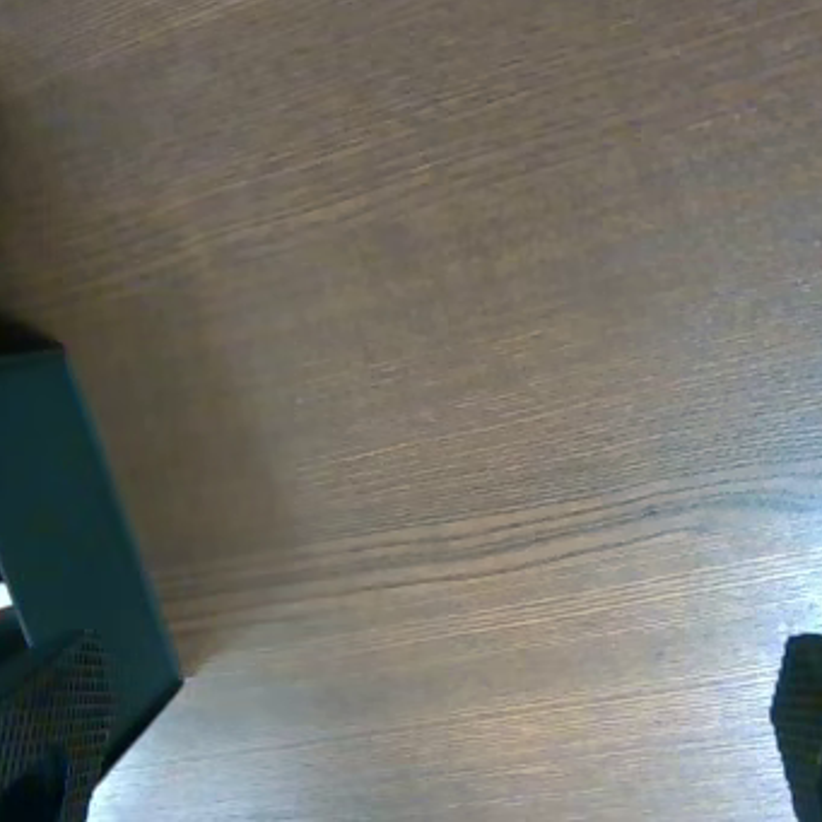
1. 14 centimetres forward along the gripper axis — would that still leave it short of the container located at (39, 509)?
Yes.
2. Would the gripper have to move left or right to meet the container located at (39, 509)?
left
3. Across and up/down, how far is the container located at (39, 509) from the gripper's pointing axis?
17.8 centimetres to the left; 12.1 centimetres down.
